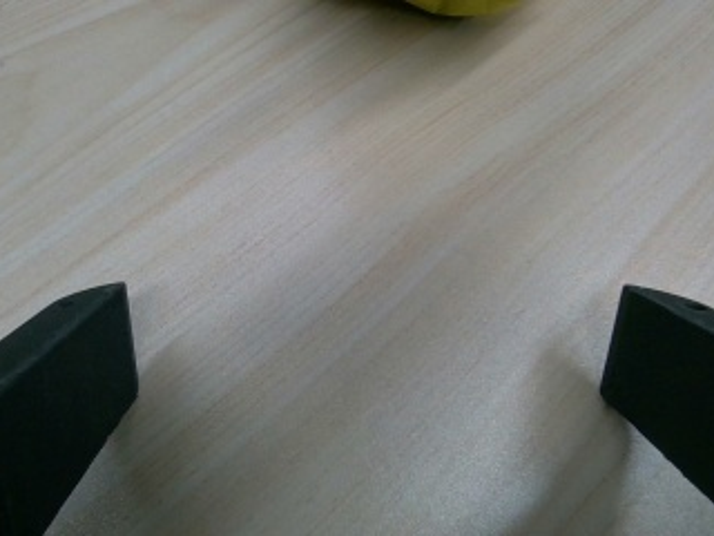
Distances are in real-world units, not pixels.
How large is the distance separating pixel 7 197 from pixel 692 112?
0.182m

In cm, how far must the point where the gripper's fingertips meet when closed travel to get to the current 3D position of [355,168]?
3.4

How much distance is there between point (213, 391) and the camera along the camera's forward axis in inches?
3.84

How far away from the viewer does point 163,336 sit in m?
0.102

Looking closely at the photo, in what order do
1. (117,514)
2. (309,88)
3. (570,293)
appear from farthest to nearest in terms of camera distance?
(309,88) > (570,293) > (117,514)

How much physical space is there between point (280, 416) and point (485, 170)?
7.8 cm

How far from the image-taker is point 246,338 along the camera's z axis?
103mm

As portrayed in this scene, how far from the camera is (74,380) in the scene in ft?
0.208

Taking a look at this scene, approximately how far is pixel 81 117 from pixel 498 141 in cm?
11.2

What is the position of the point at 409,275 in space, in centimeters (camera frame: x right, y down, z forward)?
(1.2, 0.2, 11.2)

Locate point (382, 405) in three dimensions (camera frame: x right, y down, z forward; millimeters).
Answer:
(5, 28, 99)

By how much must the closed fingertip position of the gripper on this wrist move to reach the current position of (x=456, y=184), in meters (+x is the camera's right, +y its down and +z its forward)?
(0.023, -0.029, 0.010)

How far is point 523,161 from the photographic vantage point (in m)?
0.128

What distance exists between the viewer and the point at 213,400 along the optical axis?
9.7cm

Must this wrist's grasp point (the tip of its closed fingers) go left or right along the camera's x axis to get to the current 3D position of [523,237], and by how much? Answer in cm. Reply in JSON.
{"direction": "right", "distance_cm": 3.7}

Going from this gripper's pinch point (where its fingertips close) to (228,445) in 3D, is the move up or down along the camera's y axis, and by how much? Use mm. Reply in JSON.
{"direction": "down", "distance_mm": 27}

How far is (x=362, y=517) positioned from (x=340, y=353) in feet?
0.102

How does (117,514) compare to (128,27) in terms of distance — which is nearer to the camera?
(117,514)

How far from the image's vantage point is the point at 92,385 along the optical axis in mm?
67

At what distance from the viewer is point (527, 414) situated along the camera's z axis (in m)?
0.100

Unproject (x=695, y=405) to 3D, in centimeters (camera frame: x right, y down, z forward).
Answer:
(5.0, 2.0, 7.4)

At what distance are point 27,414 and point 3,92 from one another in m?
0.117

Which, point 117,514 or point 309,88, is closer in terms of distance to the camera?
point 117,514

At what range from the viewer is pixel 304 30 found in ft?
0.478

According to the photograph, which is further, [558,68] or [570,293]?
[558,68]

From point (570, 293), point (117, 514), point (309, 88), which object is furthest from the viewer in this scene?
point (309, 88)

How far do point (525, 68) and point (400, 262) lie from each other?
75 mm
